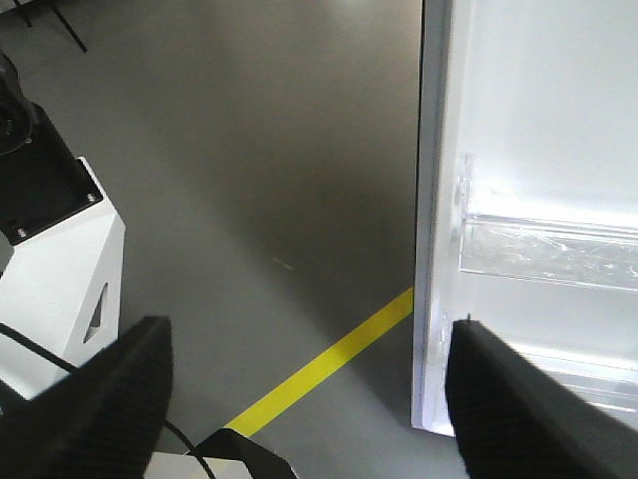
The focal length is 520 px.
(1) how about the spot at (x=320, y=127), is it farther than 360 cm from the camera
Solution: No.
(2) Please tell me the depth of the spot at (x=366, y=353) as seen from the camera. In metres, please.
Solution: Maybe 1.19 m.
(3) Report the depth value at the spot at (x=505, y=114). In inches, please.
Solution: I'd estimate 18 in.
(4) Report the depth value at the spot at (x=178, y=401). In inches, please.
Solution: It's 47 in away.
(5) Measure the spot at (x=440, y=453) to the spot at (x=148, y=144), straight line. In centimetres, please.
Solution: Just about 141 cm.
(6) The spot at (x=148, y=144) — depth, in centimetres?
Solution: 186 cm from the camera.
